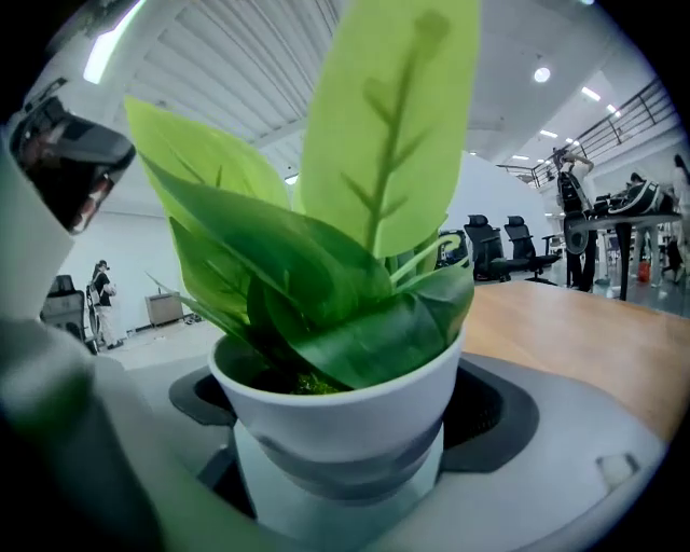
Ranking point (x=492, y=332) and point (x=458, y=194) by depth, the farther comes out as point (x=458, y=194).
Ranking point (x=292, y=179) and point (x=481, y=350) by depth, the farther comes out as point (x=292, y=179).
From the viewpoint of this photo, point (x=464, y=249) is 268 cm away.
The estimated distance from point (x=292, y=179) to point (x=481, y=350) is 326 cm.
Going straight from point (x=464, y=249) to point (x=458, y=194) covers 137 cm.
